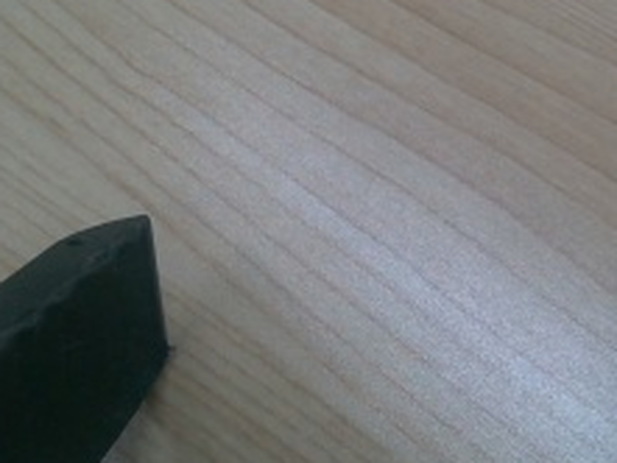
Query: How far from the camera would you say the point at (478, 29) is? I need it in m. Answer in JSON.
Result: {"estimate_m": 0.120}
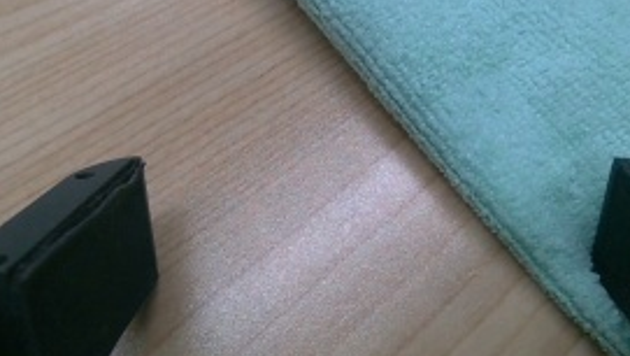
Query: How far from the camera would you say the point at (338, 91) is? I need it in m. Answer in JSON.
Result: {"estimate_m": 0.116}
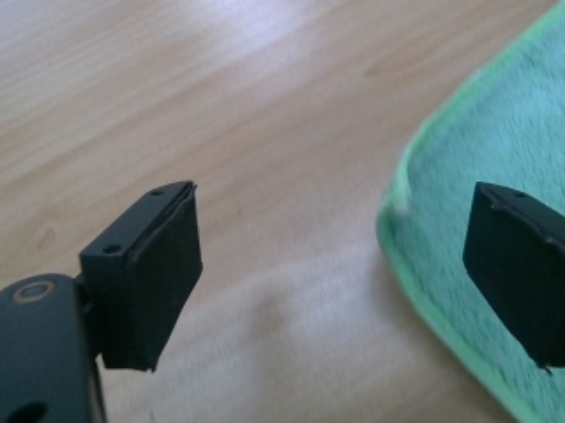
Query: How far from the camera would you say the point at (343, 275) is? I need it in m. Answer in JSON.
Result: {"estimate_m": 0.137}
